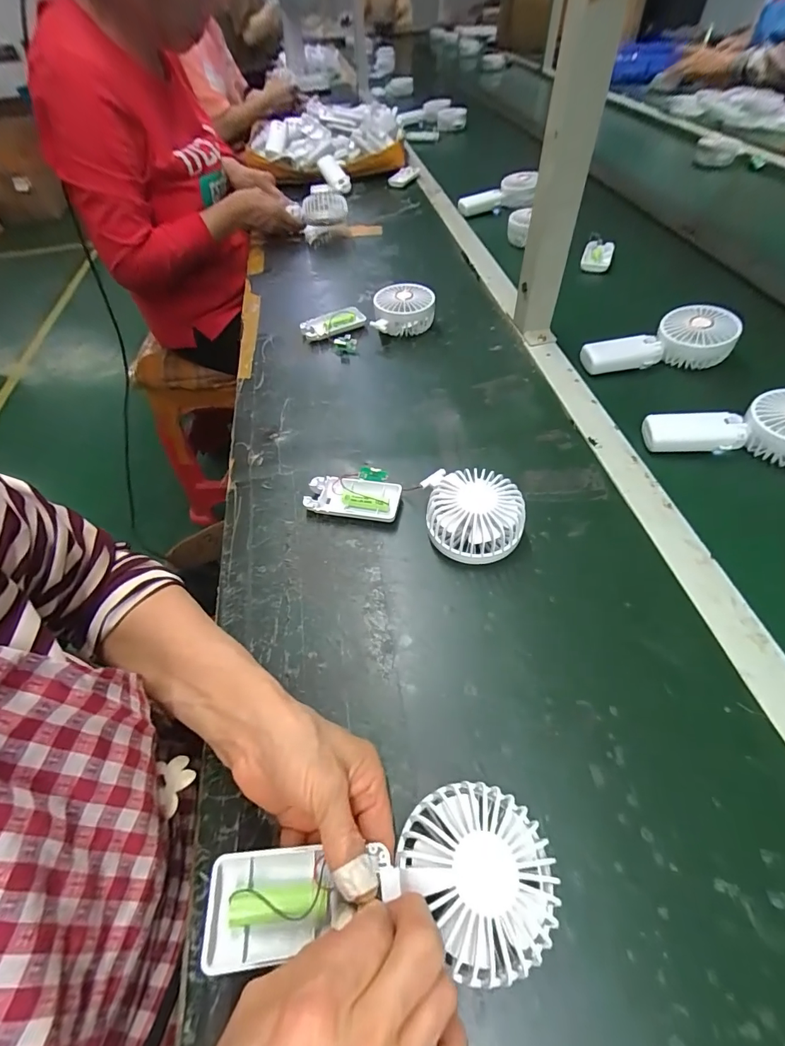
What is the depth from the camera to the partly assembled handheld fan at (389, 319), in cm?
63.2
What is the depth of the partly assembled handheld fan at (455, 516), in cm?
41.8
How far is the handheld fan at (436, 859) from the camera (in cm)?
23.2
